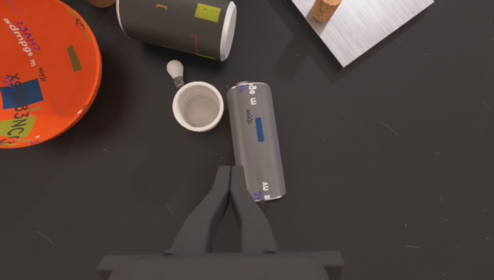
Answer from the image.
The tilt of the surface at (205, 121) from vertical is 90 deg.
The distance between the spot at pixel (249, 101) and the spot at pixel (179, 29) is 0.108 meters.
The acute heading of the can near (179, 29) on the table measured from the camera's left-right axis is 13 deg.
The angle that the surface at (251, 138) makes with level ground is 13 deg.
